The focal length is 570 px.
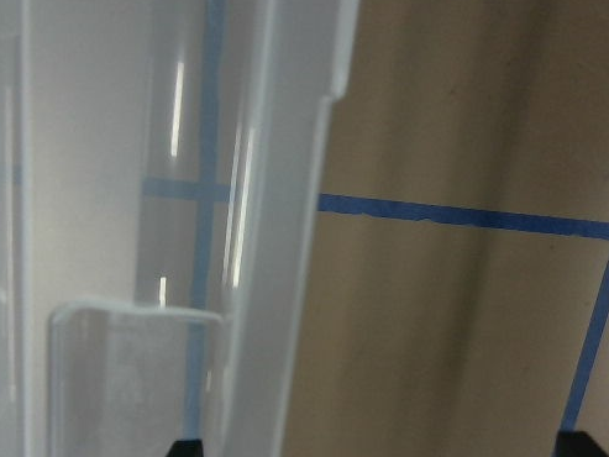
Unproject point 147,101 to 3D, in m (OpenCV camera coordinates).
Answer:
(-0.079, -0.064, 0.295)

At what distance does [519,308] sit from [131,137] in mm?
237

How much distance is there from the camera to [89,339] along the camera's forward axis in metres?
0.330

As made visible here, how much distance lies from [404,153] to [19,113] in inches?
7.71

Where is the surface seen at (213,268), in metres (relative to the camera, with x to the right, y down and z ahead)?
(-0.051, 0.022, 0.322)

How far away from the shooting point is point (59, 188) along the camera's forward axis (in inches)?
12.05

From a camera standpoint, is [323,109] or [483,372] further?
[483,372]

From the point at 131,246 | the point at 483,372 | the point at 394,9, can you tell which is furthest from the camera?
the point at 483,372

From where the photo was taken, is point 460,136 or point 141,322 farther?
point 141,322

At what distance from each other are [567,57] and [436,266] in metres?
0.130

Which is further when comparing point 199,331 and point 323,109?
point 199,331

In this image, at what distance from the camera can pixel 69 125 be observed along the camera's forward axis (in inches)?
11.70

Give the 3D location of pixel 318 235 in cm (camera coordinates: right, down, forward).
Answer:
(0.8, 0.4, 31.8)

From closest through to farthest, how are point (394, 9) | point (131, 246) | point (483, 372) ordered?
point (394, 9), point (131, 246), point (483, 372)

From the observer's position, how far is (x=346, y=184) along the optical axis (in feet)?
1.017

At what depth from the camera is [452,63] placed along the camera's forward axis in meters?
0.293

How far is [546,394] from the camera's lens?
0.351 metres

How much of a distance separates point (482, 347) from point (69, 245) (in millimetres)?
243

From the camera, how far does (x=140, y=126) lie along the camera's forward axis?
0.980 ft

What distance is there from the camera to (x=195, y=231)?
315 mm

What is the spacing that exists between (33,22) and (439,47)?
19.7 centimetres

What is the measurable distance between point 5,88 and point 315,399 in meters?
0.238

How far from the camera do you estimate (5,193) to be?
0.305 metres
